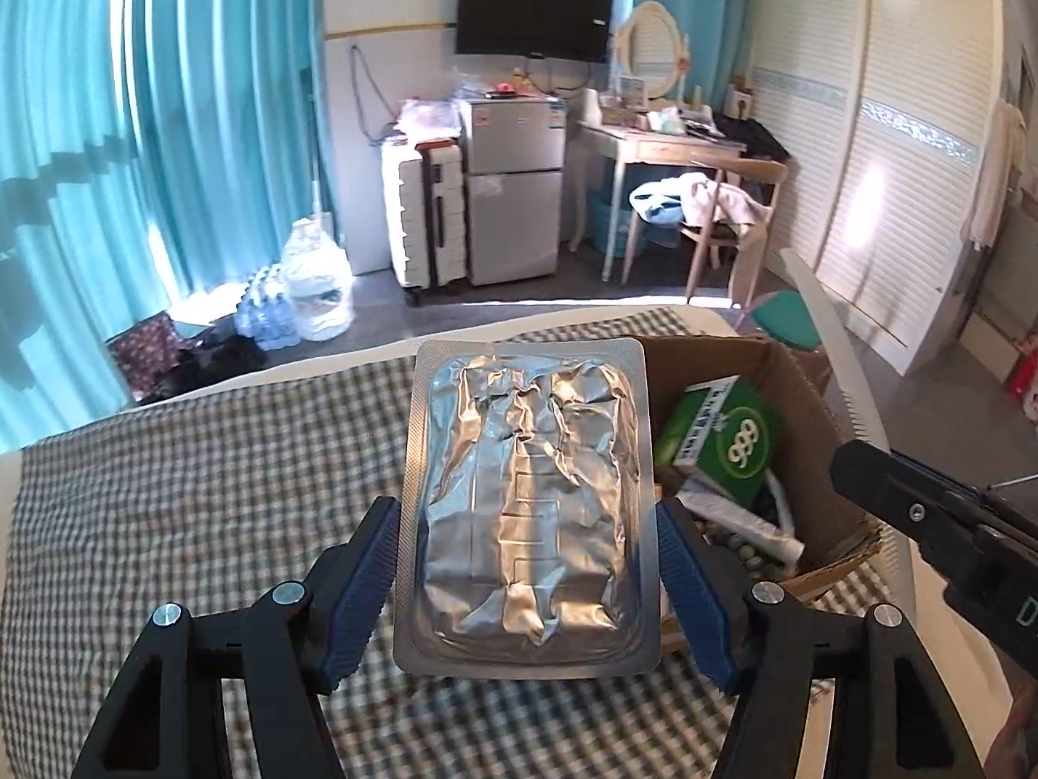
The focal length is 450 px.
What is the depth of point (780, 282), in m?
2.19
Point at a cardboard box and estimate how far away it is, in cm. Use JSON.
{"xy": [799, 372], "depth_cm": 35.7}
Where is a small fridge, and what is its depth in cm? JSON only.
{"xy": [516, 182], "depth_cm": 164.2}
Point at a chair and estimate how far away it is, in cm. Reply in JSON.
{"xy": [751, 171], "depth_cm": 130.5}
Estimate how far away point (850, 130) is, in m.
1.47
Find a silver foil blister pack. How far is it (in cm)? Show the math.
Pixel: (527, 502)
Edges: (401, 509), (651, 510)
Size in the image = sqrt((651 - 401)**2 + (510 - 509)**2) = 250 px
Actual size ~ 6.5 cm
Distance = focal length * actual size / size in the image = 450 * 6.5 / 250 = 11.7 cm
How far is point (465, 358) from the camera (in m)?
0.13
